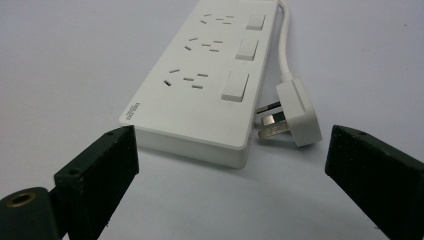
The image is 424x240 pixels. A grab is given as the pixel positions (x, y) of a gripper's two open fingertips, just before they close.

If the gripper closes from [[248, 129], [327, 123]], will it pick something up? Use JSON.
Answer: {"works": true}

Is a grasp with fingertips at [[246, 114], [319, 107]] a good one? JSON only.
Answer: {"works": true}

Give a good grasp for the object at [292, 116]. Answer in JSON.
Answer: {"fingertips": [[255, 127], [320, 123]]}

